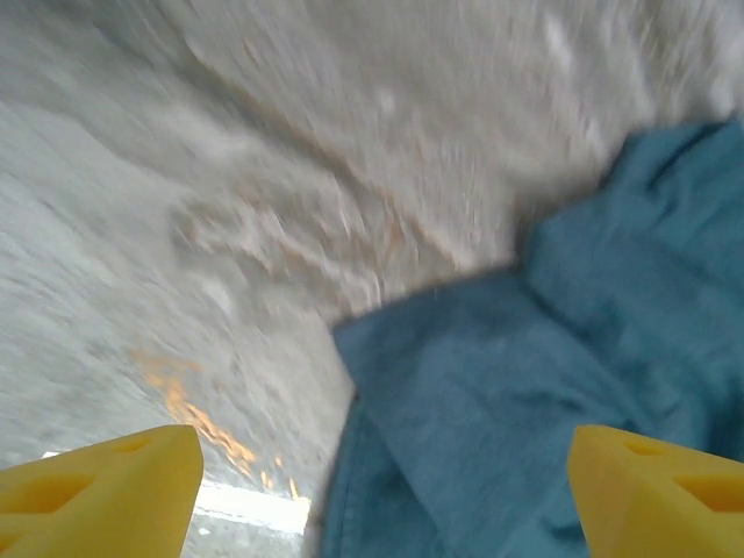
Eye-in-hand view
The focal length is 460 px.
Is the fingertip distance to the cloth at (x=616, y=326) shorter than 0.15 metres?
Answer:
no
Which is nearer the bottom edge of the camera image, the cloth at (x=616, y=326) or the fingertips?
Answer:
the fingertips
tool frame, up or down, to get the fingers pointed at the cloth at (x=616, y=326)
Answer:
down
